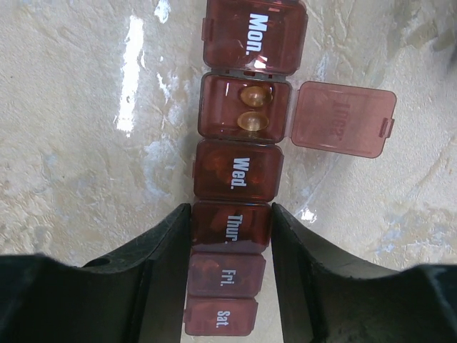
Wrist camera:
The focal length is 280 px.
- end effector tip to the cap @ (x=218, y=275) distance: 34 mm.
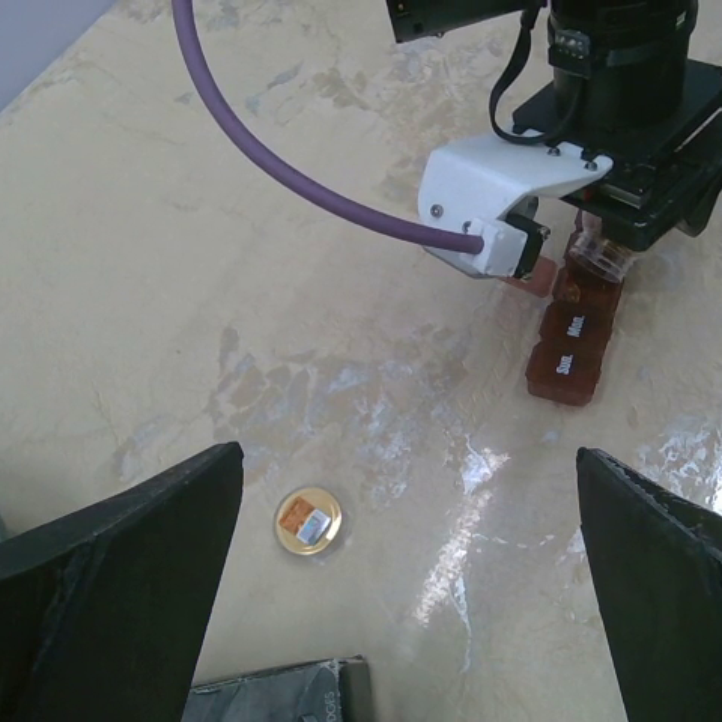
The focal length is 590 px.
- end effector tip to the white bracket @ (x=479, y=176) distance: 136 mm.
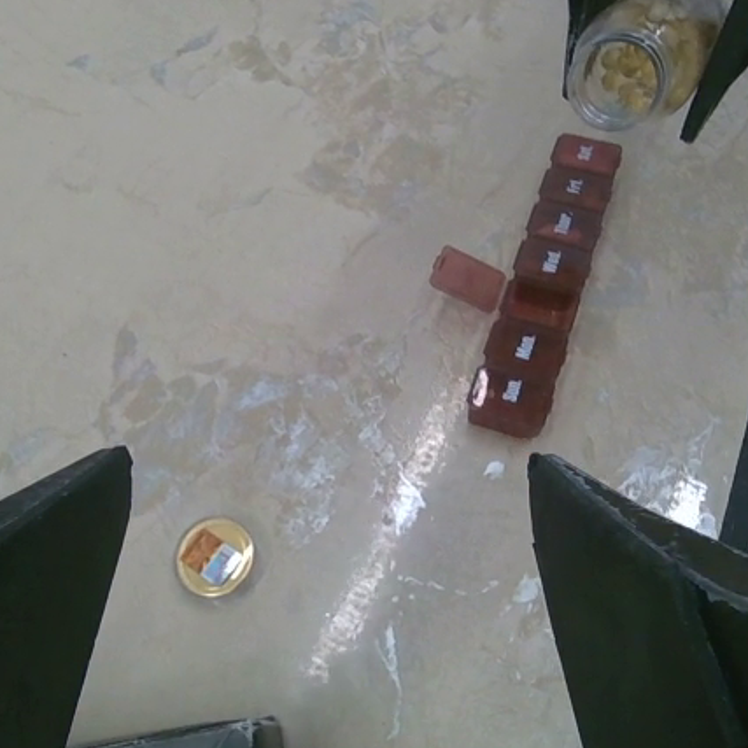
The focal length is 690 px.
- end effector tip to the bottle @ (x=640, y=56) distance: 209 mm.
